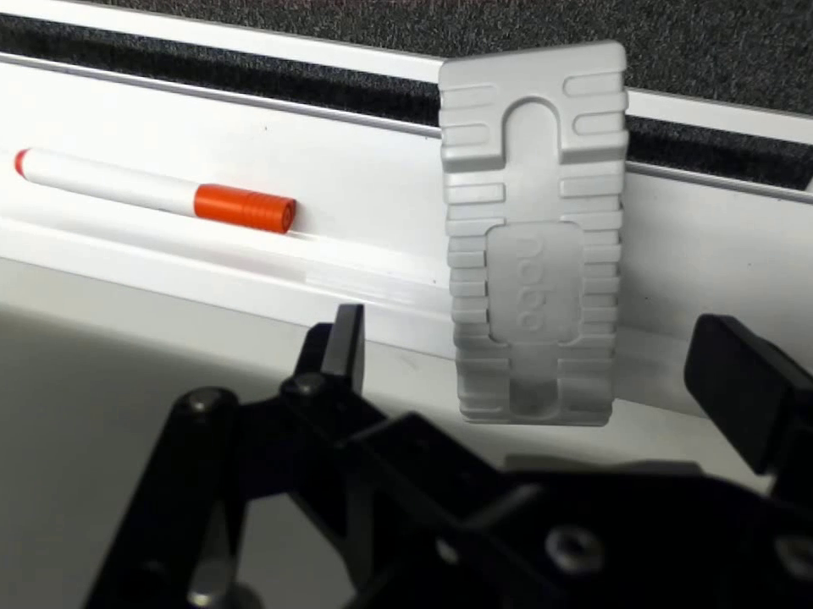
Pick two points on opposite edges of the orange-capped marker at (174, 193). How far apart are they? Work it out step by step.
True size: about 13.7 cm
Endpoints: (14, 162), (293, 217)
Apparent size = sqrt((293 - 14)^2 + (217 - 162)^2) = 284 px
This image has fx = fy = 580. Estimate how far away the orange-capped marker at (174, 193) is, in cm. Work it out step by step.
Distance = focal length * true size / apparent size = 580 * 13.7 / 284 = 28.0 cm
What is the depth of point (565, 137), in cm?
16.6
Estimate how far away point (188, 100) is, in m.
0.254
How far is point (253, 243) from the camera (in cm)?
27.8
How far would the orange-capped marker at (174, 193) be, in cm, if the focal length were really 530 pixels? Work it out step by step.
Distance = focal length * true size / apparent size = 530 * 13.7 / 284 = 25.6 cm
